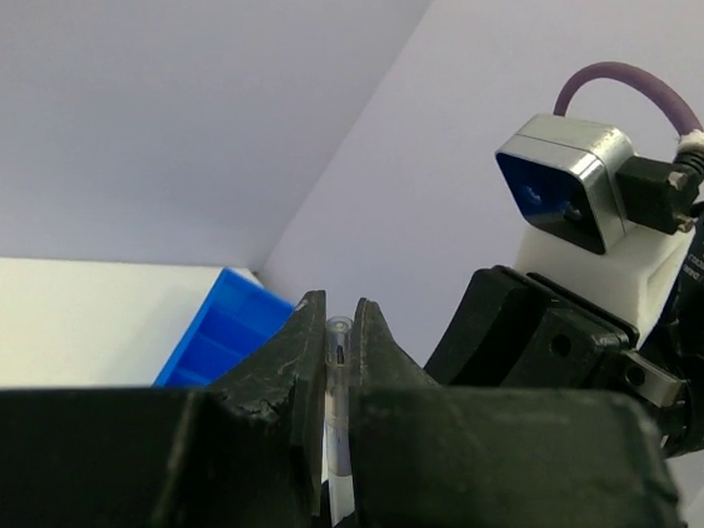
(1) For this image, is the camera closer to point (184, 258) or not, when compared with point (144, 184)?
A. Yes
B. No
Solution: B. No
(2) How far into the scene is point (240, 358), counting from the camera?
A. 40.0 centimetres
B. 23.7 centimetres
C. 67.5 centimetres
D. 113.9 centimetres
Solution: C. 67.5 centimetres
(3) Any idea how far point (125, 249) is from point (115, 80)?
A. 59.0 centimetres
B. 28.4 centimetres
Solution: B. 28.4 centimetres
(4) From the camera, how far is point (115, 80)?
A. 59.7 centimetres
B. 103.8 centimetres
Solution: A. 59.7 centimetres
